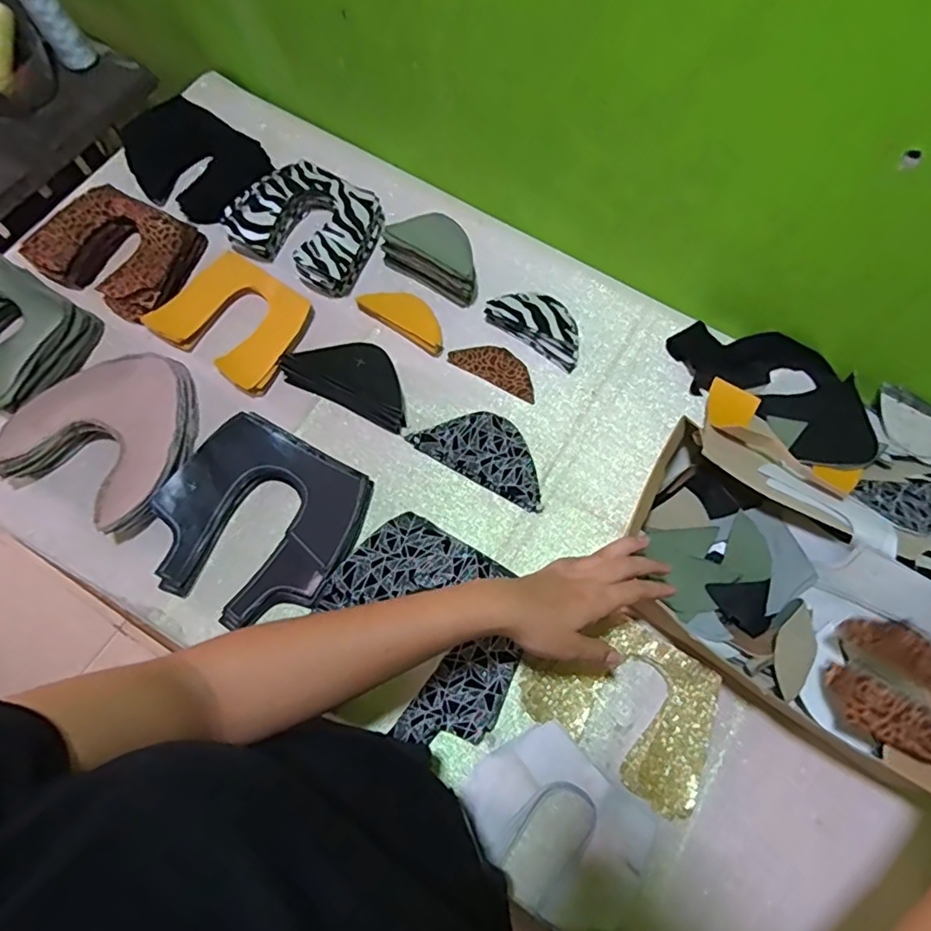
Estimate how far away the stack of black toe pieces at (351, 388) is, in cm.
62.8
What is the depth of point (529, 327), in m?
0.639
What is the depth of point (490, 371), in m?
0.651
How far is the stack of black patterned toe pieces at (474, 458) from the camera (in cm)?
61.4
